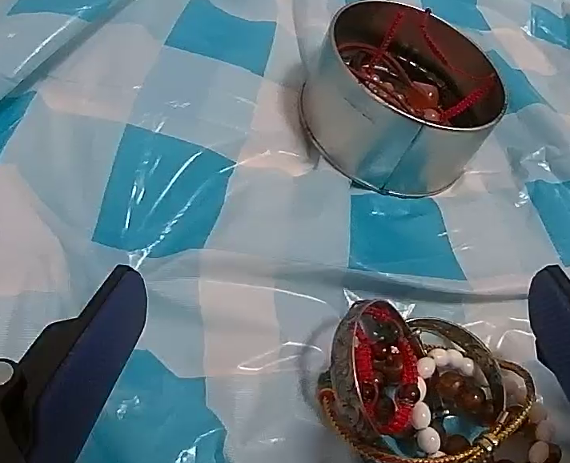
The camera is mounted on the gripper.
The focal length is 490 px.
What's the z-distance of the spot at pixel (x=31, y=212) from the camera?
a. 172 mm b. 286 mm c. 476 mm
a
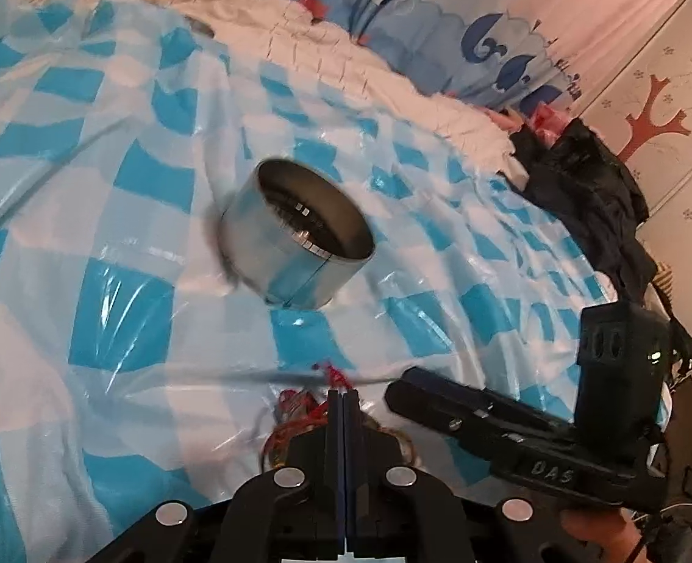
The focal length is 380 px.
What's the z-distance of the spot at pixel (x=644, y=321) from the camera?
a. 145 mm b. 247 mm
a
